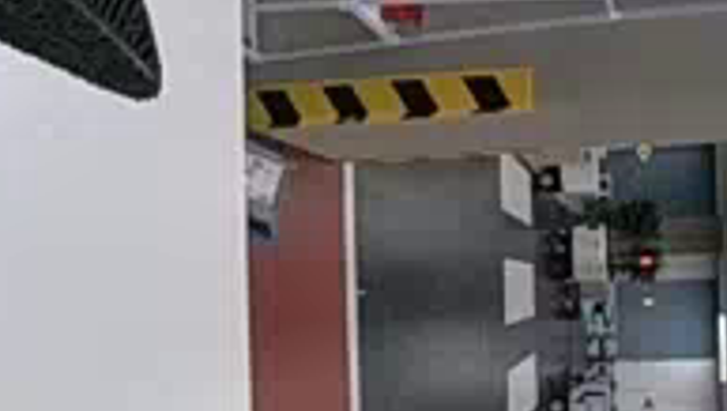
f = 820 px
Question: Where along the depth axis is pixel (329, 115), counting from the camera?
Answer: 2.24 m.

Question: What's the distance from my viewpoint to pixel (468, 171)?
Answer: 5.41 m.

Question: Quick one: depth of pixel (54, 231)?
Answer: 0.36 m.

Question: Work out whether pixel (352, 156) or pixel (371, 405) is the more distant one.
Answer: Pixel (371, 405).

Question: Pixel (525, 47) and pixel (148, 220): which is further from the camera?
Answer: Pixel (525, 47).

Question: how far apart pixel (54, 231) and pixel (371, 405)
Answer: 3.14 m.

